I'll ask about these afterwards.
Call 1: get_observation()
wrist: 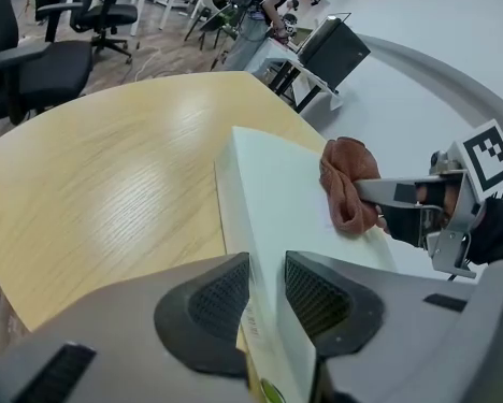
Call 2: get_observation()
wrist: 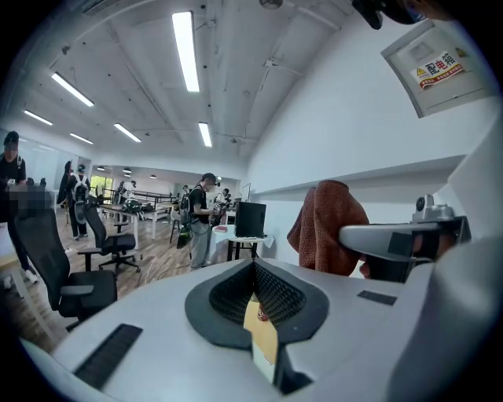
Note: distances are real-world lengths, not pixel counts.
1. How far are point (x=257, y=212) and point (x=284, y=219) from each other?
41 cm.
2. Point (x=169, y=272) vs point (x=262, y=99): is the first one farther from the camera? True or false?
False.
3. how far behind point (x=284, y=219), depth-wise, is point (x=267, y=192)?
65 cm.
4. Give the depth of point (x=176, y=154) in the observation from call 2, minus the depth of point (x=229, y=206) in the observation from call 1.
405 cm.
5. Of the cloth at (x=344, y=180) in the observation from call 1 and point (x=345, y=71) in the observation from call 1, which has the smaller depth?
The cloth at (x=344, y=180) in the observation from call 1.
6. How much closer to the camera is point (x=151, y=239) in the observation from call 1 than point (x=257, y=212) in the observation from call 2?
152 cm.
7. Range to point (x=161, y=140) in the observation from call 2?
391 cm.
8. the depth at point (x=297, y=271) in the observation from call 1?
10 cm.
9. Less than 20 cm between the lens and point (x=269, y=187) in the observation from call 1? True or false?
True.
